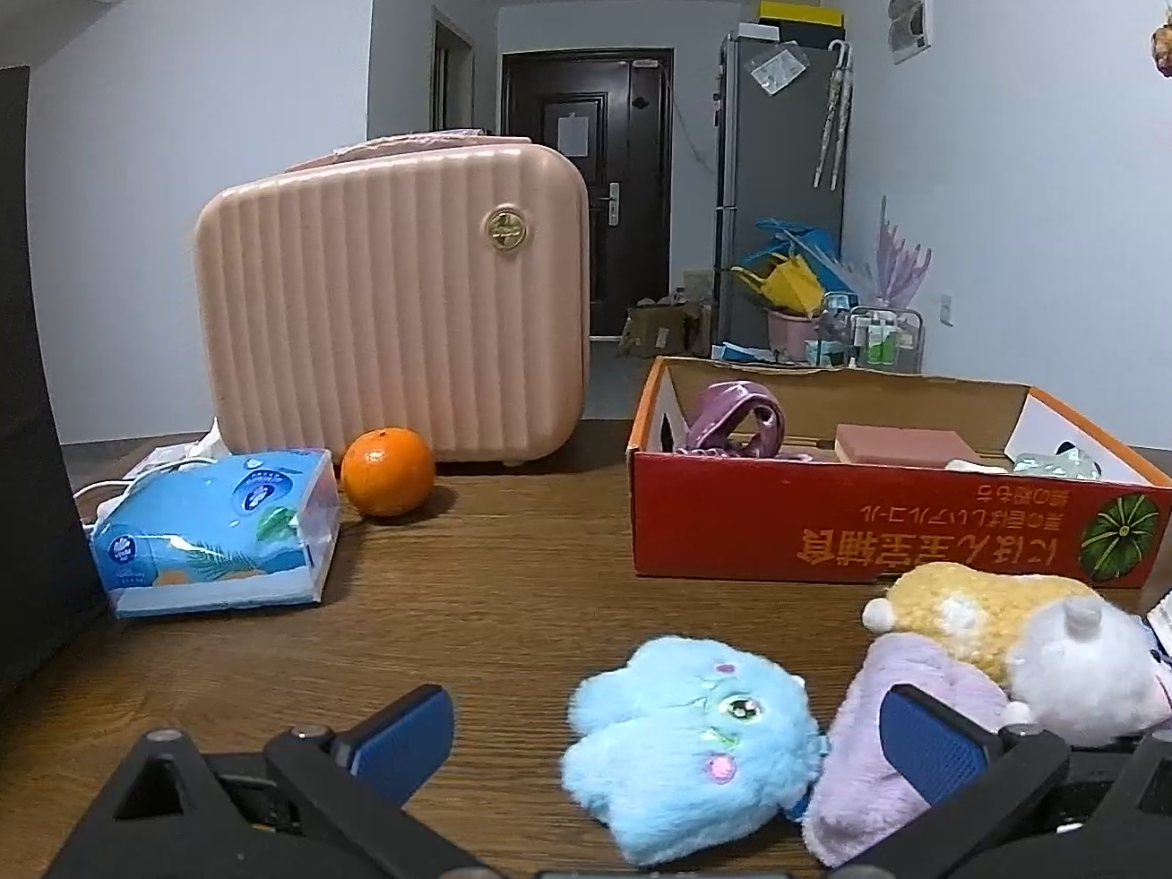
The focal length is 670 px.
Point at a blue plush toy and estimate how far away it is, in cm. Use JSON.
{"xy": [685, 747], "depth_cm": 20.1}
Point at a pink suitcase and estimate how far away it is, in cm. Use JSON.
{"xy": [394, 304], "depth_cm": 41.6}
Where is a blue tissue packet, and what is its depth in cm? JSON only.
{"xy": [215, 532], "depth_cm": 29.0}
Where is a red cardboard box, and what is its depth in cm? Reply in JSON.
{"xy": [896, 528], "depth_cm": 33.6}
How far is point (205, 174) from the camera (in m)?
2.05
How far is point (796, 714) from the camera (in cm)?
21.2
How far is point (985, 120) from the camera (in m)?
1.37
